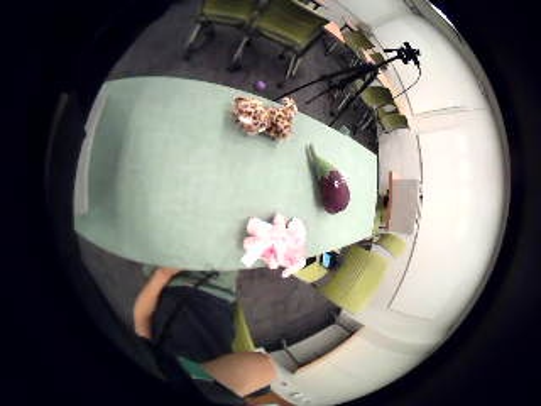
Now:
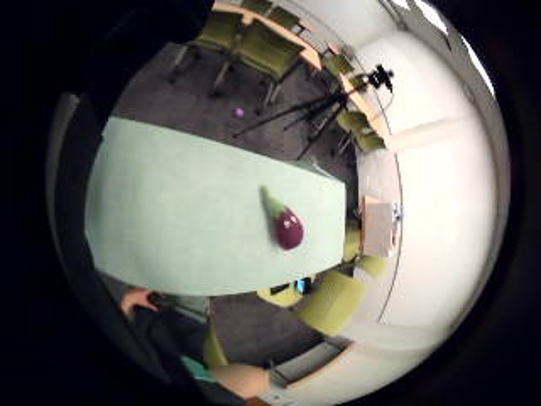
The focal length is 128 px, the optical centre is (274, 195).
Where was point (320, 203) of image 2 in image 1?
[357, 171]
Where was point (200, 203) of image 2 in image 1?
[246, 159]
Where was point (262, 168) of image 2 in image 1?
[307, 127]
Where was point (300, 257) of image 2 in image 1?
[341, 224]
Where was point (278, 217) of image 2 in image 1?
[327, 177]
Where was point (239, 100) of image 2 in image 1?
[259, 74]
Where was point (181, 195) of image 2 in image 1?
[225, 149]
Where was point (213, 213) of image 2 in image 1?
[261, 171]
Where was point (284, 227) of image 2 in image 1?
[334, 188]
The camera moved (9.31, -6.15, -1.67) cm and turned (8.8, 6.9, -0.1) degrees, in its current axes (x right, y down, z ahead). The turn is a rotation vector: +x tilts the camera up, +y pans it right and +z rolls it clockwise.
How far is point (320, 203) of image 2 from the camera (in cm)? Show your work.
Match in image 1: (357, 171)
Lens distortion: too large to triangulate
Depth ≈ 55.1 cm
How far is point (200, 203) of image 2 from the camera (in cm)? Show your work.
Match in image 1: (246, 159)
Lens distortion: too large to triangulate
Depth ≈ 30.1 cm
